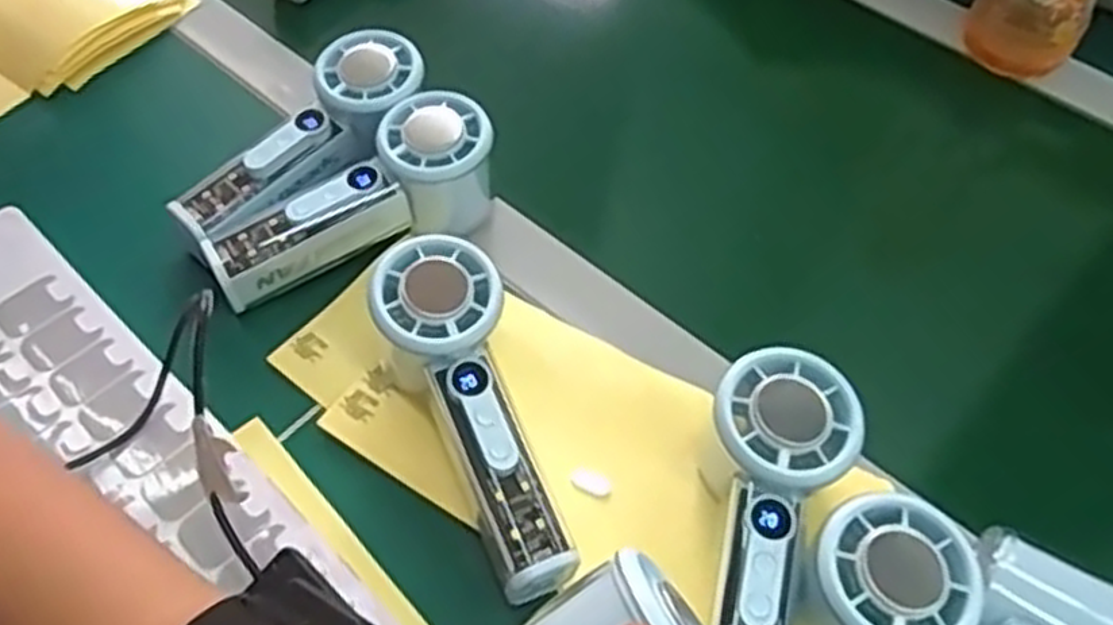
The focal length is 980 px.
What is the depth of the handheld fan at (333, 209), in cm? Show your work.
Opposite edges: (203, 251), (492, 147)
Actual size ≈ 15.9 cm
Apparent size = √((492 − 203)² + (251 − 147)²) = 307 px
Distance from the camera = focal length × actual size / apparent size = 980 × 15.9 / 307 = 50.8 cm
